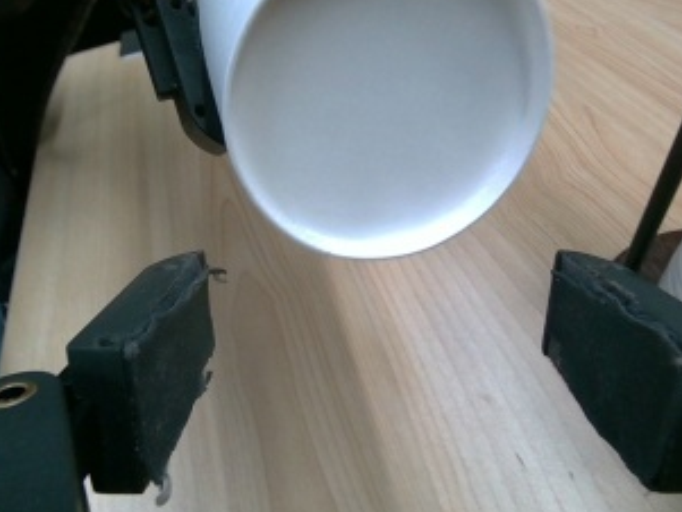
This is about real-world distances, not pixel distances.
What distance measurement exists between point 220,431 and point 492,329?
0.404ft

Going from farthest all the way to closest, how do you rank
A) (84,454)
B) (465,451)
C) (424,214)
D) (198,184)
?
(198,184) > (465,451) > (424,214) > (84,454)

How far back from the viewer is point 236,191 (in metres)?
0.297

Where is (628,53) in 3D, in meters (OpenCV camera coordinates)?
(0.196, -0.138, 0.333)

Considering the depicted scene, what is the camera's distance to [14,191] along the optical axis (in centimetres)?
33.2

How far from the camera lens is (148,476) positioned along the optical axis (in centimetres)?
6.9

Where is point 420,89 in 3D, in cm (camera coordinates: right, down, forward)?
(1.4, -2.9, 8.6)

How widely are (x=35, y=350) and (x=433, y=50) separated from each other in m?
0.245

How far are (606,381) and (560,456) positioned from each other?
4.64 inches

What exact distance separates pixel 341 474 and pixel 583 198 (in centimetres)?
18.3

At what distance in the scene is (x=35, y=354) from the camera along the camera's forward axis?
0.240 meters

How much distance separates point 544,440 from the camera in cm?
18.3

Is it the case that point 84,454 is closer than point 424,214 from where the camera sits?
Yes

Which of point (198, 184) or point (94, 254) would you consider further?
point (198, 184)

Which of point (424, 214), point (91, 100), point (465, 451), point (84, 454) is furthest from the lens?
point (91, 100)

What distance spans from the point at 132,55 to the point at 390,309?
13.90 inches

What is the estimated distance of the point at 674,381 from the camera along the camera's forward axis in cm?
6.5

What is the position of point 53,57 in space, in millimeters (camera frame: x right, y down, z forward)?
(-184, -127, 311)

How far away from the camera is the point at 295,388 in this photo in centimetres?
21.0

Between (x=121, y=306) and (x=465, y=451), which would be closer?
(x=121, y=306)

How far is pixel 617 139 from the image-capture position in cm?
28.0

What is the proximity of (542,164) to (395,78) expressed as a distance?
21.9cm

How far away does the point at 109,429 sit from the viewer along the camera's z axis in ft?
0.218
